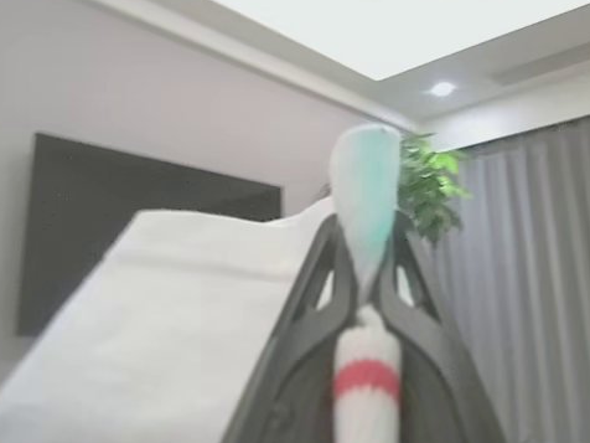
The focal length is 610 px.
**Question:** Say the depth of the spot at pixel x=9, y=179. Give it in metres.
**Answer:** 2.319

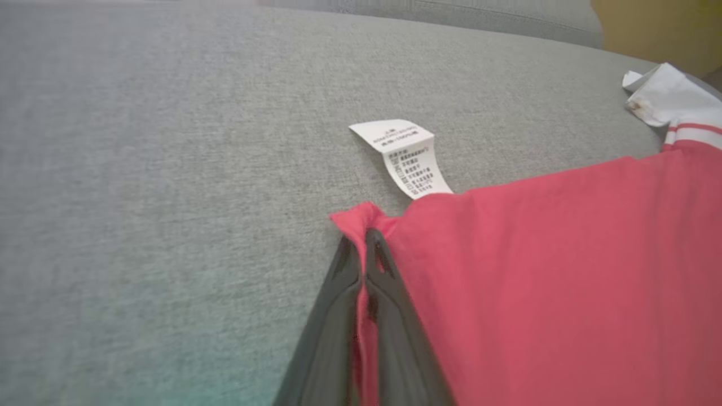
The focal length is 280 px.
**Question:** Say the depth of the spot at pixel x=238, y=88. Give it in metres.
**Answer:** 0.135

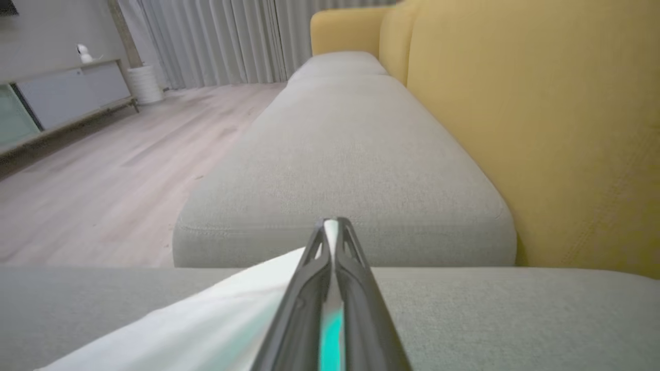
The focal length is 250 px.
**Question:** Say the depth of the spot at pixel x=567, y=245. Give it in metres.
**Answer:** 0.350

